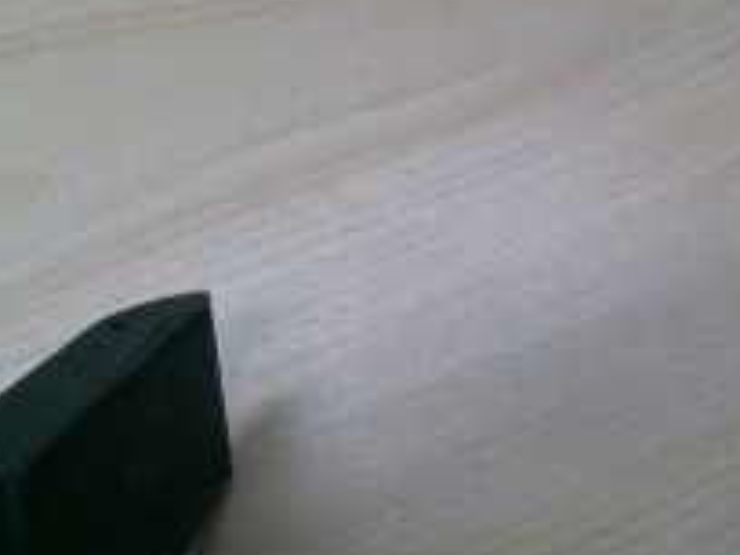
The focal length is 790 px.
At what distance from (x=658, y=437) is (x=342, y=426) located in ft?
0.152

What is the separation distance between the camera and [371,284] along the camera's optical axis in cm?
12.8

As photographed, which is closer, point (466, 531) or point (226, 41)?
point (466, 531)

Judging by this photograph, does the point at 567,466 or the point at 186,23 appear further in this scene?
the point at 186,23

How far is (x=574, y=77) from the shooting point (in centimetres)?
14.3

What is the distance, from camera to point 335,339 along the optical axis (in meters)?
0.124

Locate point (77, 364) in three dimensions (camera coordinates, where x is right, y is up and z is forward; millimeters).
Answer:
(-27, -8, 81)

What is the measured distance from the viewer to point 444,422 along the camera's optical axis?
116mm

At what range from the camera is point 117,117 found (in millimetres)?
149

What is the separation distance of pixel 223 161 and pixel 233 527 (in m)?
0.065

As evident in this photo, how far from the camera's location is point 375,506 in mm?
111

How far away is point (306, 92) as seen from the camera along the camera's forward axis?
0.148m

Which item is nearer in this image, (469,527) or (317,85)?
(469,527)

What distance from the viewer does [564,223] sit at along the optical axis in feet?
0.422

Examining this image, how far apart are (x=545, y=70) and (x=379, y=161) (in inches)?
1.43

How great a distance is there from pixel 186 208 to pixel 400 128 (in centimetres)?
3.9

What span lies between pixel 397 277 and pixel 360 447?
2.8 centimetres

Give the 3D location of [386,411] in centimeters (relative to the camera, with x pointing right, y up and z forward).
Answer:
(0.3, -2.0, 11.8)

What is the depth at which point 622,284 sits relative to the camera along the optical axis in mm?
122

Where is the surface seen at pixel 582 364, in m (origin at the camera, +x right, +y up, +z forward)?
(0.032, -0.013, 0.117)

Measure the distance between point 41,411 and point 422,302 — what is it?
64mm
